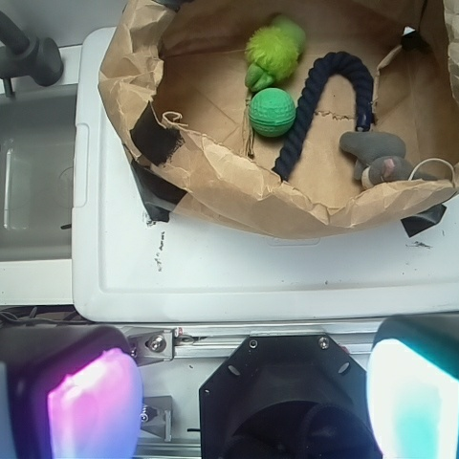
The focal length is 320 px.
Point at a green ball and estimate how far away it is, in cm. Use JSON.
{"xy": [273, 105], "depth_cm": 25.4}
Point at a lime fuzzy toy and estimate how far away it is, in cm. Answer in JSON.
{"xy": [274, 47], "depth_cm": 26.3}
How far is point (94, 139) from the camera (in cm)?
30.2
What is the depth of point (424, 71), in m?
0.28
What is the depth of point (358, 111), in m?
0.28
